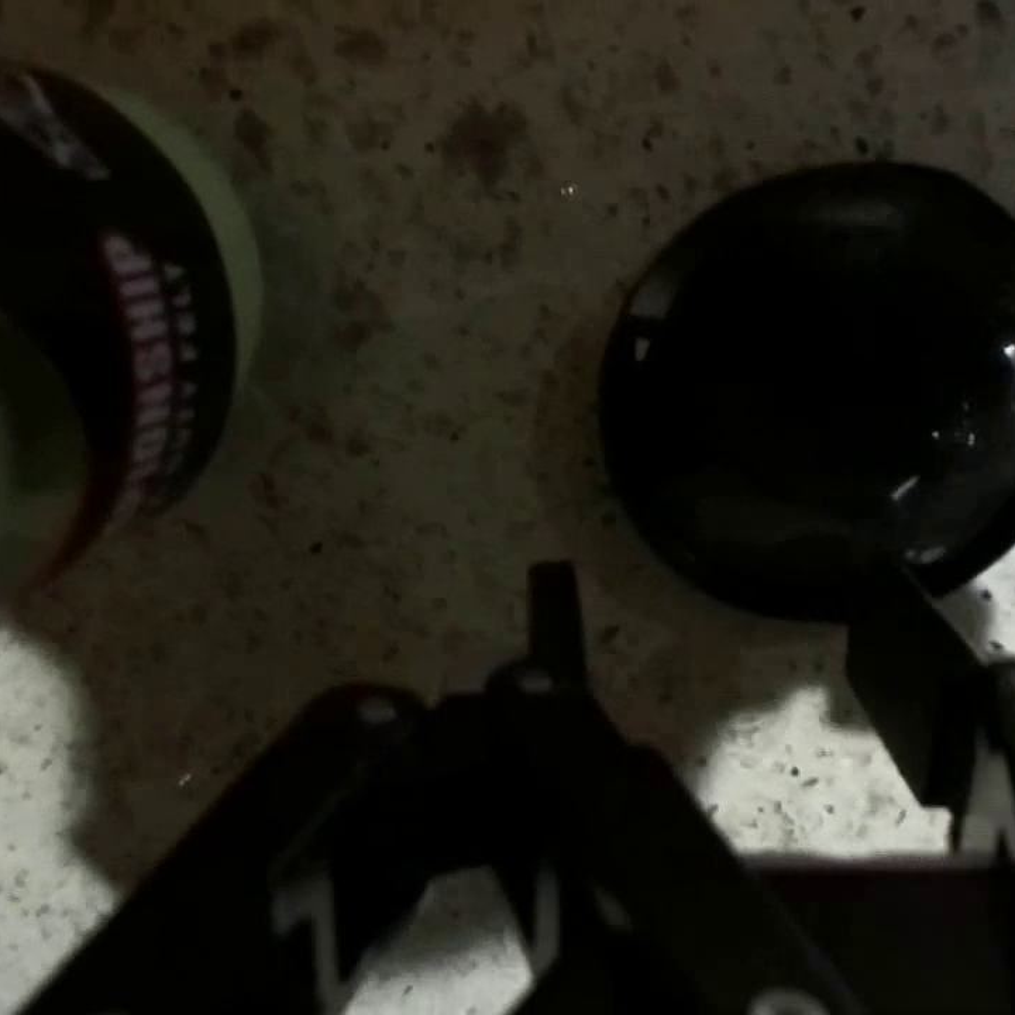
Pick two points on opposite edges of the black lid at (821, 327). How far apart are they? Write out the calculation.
Physical size ≈ 6.1 cm
Edge pixels: (782, 178), (879, 548)
Size in pixels = √((879 − 782)² + (548 − 178)²) = 383 px
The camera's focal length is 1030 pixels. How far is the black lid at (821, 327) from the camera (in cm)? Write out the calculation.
Distance = focal length × physical size / size in pixels = 1030 × 6.1 / 383 = 16.4 cm
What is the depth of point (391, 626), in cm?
21.3
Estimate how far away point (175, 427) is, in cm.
14.7
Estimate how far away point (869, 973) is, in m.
0.083
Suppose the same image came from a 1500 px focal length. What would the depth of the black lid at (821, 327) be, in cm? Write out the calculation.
Distance = focal length × physical size / size in pixels = 1500 × 6.1 / 383 = 23.9 cm
